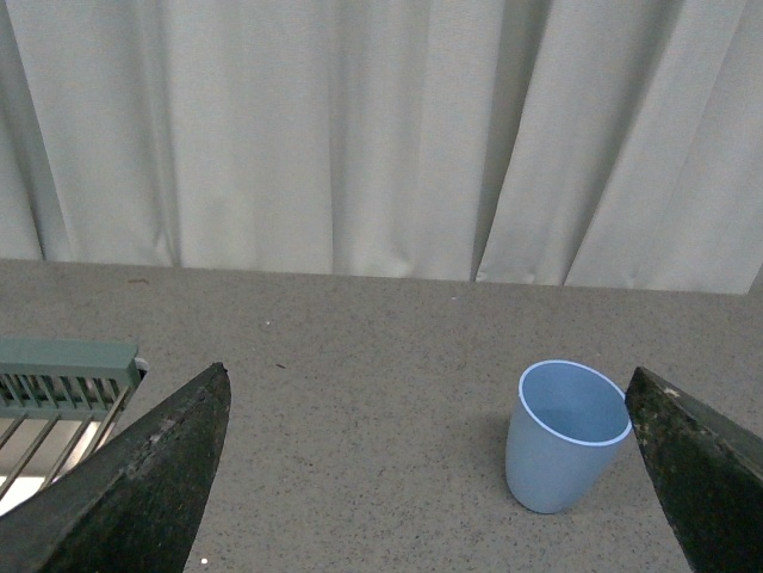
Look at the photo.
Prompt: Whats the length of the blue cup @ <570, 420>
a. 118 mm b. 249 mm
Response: a.

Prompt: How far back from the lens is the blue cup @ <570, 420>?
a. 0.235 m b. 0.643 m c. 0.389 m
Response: c.

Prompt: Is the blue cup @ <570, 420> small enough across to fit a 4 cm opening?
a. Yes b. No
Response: b.

